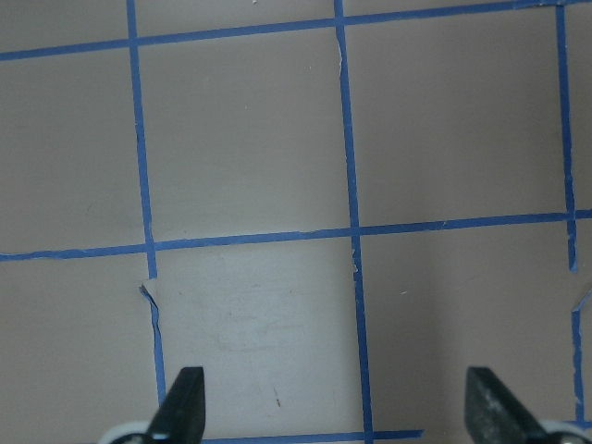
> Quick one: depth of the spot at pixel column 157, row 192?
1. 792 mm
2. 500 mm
2.
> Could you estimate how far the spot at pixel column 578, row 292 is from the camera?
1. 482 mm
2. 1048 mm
1.
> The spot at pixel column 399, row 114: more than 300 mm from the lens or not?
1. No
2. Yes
2.
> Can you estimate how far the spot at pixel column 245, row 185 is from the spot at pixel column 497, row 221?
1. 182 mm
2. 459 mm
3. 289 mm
3.
